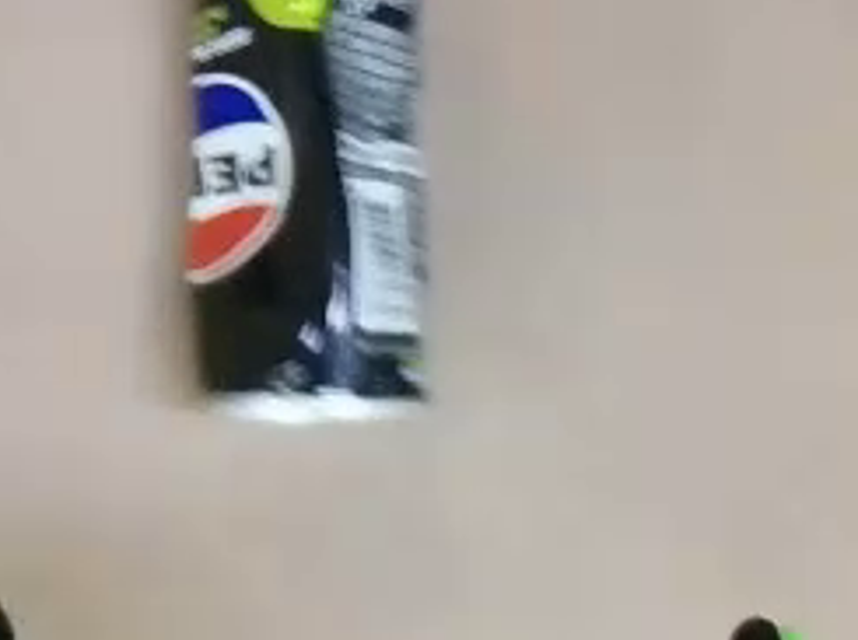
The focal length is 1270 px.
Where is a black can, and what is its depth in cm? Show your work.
Position in the image: (302, 222)
Edges: (194, 157), (418, 157)
Size in pixels = 418 − 194 = 224 px
Physical size ≈ 5.0 cm
Depth = focal length × physical size ÷ size in pixels = 1270 × 5.0 ÷ 224 = 28.3 cm
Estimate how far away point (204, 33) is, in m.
0.282
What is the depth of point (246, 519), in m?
0.299
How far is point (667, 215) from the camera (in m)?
0.340
